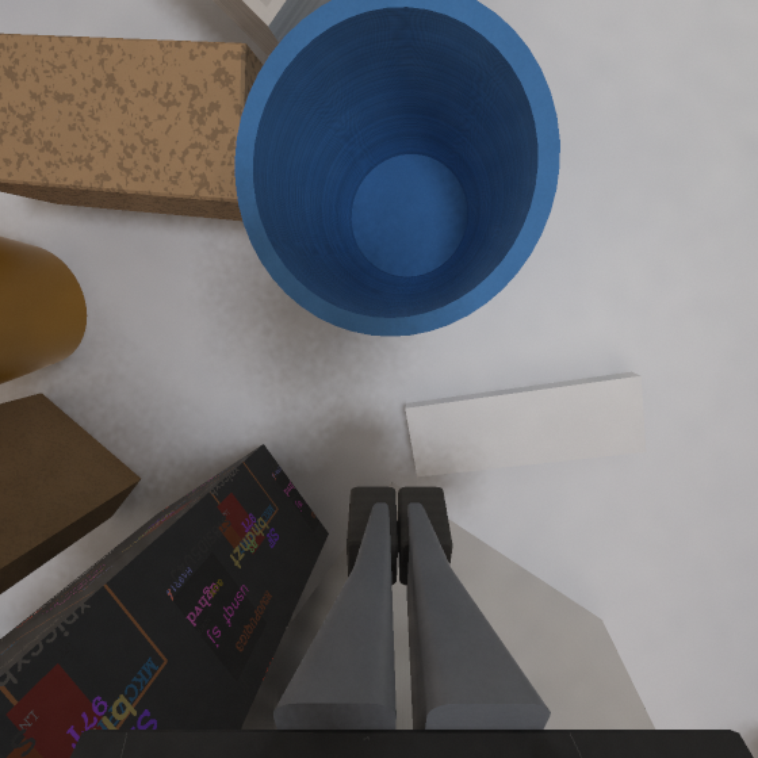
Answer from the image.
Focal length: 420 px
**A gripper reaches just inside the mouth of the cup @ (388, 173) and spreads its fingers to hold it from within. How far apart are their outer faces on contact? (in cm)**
6.2 centimeters

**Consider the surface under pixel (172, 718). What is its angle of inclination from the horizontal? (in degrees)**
90 degrees

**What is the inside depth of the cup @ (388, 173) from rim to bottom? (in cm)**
5.8 centimeters

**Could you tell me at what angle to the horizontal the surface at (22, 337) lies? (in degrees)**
82 degrees

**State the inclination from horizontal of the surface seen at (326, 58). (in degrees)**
87 degrees

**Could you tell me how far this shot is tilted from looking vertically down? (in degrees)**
15 degrees

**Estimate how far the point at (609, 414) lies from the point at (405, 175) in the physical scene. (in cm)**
11.1 centimeters

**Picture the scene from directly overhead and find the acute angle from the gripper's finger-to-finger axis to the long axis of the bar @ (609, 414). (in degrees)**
11 degrees

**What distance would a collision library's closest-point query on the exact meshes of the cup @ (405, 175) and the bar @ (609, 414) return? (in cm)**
4.1 centimeters

